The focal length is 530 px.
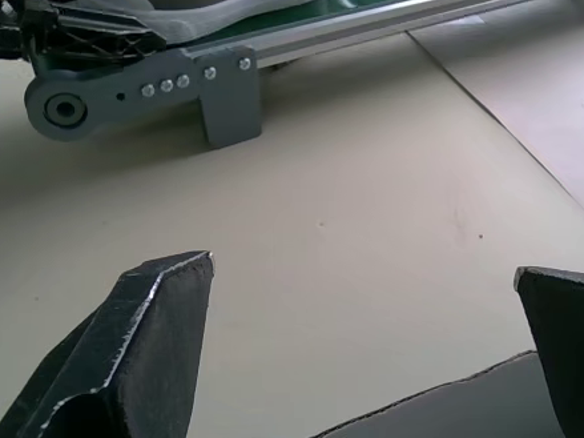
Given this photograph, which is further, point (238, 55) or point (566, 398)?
point (238, 55)

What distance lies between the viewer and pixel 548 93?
0.398 m

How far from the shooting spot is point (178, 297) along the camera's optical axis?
83mm

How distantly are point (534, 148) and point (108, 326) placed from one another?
1.128ft

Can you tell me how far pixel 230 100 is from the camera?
12.78 inches

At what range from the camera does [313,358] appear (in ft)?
0.740

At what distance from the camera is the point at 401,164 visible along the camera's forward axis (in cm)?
32.9

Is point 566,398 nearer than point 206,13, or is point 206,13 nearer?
point 566,398

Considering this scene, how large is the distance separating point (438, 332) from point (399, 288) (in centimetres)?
2.9

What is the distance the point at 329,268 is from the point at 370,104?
0.157 m

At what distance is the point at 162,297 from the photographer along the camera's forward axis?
7.6cm

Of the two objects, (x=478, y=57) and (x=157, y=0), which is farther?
(x=478, y=57)

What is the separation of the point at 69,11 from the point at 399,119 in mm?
208

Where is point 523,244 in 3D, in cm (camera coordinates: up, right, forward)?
(-1.4, 12.9, 28.6)

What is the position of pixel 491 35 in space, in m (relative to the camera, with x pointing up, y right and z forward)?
(0.159, 0.172, 0.452)

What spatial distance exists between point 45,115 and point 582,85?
379 mm

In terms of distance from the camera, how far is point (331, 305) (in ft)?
0.816

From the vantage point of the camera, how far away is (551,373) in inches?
3.49

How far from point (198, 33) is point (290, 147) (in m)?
0.085

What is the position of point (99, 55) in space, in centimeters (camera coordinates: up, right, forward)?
(8.4, -9.9, 28.3)

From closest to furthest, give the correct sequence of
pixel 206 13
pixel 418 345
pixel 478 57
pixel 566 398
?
1. pixel 566 398
2. pixel 418 345
3. pixel 206 13
4. pixel 478 57

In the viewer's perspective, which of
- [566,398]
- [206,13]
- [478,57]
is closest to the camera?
[566,398]

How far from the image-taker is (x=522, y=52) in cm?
43.7
